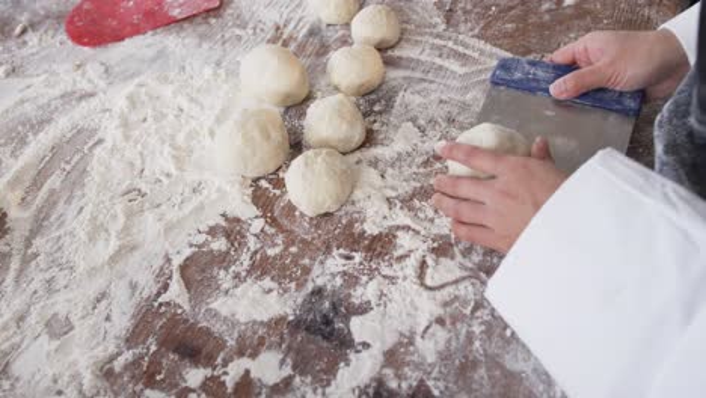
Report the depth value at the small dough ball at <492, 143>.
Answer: 75.6 cm
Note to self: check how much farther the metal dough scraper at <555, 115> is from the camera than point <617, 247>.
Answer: 15.2 cm
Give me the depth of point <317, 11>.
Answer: 97.9 cm
